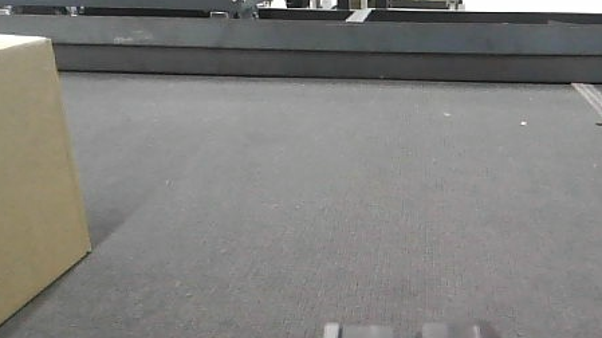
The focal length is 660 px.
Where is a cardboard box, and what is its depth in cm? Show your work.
Location: (30, 227)
Edges: (31, 38), (31, 298)
Apparent size = 298 - 38 = 260 px
Actual size ≈ 16.3 cm
Depth = focal length * actual size / apparent size = 660 * 16.3 / 260 = 41.4 cm
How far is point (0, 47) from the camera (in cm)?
39.2
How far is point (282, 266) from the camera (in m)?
0.461
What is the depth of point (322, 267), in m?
0.459
